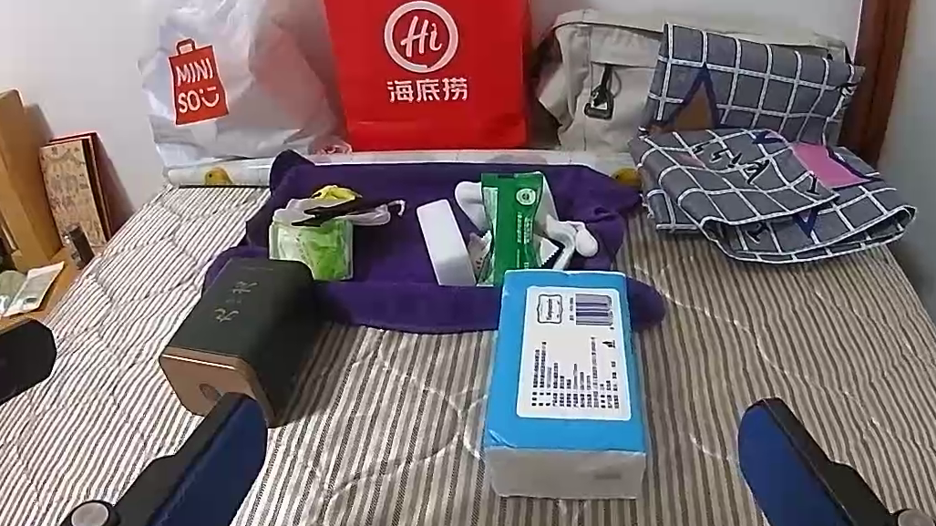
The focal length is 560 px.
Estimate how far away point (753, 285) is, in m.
0.476
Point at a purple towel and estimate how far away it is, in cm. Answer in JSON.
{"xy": [393, 285], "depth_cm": 43.4}
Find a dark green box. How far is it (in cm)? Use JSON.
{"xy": [242, 335], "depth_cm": 35.4}
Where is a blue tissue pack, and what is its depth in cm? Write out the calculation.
Position in the image: (566, 376)
Endpoints: (487, 381), (641, 387)
Span in the image = sqrt((641 - 487)^2 + (387 - 381)^2) = 154 px
Physical span ≈ 9.2 cm
Depth = focal length * physical span / span in the image = 560 * 9.2 / 154 = 33.5 cm
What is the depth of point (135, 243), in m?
0.569
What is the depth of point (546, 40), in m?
0.659
